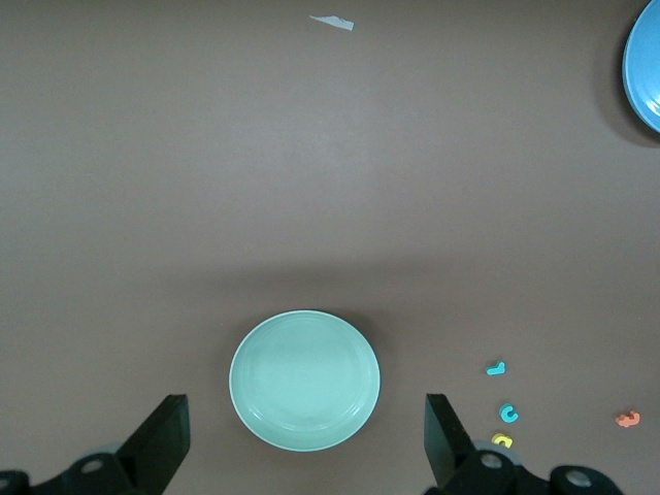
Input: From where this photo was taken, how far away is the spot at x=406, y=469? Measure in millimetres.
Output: 576
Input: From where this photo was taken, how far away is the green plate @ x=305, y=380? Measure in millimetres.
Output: 547
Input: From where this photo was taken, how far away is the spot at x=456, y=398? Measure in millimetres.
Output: 562
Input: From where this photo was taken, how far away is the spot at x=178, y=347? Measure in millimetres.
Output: 539
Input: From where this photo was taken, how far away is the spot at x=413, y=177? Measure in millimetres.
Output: 515
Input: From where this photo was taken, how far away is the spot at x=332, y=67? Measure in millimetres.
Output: 492
